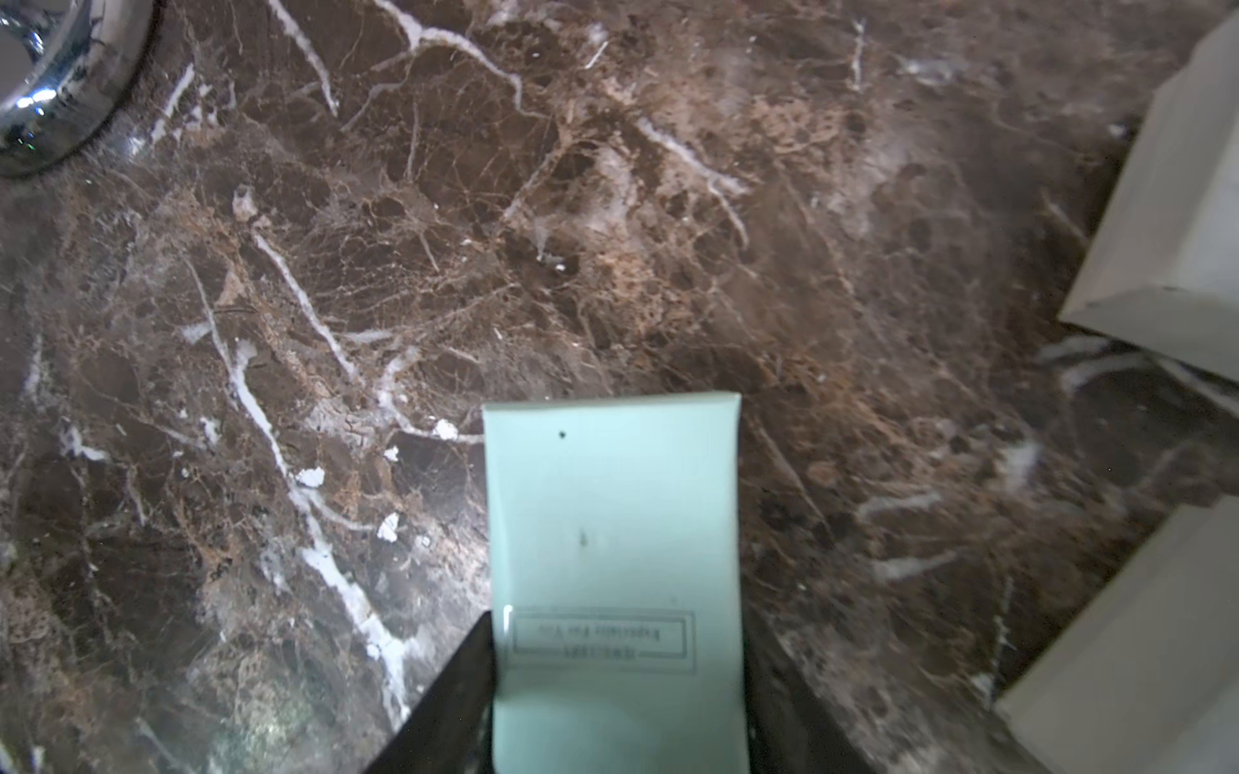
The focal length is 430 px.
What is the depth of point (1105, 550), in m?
0.119
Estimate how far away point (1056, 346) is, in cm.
12.8
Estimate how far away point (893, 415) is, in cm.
13.3
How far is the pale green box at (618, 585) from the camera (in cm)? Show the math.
Actual span ≈ 4.5 cm
Opposite edges: (492, 589), (740, 582)
Span in the image = √((740 - 492)² + (589 - 582)²) = 248 px
Distance from the camera = focal length × actual span / span in the image = 430 × 4.5 / 248 = 7.8 cm
